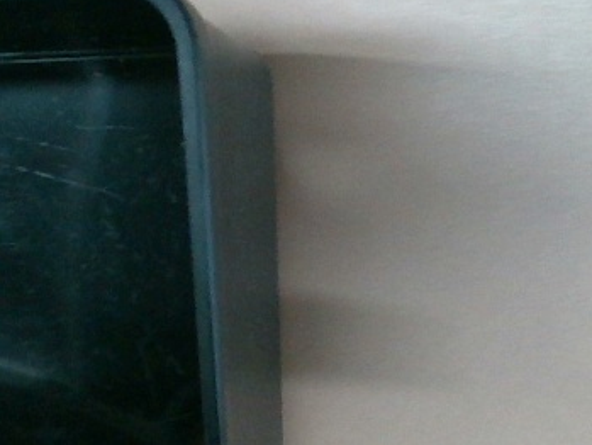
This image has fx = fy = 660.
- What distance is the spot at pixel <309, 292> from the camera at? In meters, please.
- 0.246 m
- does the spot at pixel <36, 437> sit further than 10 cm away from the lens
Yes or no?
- yes
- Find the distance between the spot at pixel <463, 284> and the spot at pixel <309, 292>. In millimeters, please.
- 56 mm
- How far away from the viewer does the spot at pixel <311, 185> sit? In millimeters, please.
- 236 mm
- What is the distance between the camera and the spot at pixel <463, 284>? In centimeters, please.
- 23.7 cm
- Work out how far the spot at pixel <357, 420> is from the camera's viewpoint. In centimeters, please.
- 25.5 cm
